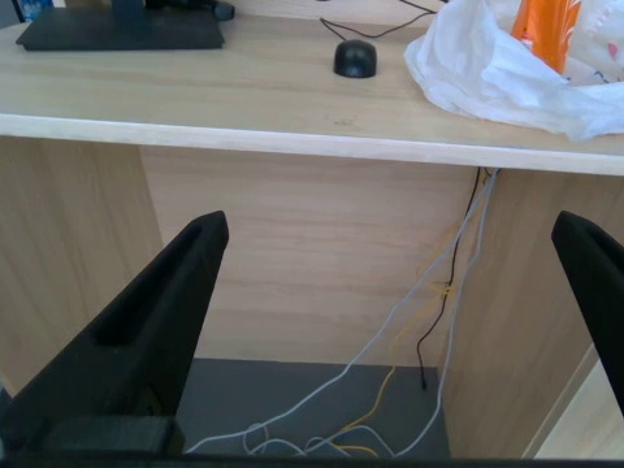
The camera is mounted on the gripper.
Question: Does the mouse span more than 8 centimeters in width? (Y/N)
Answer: N

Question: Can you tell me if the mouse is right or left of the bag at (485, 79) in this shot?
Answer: left

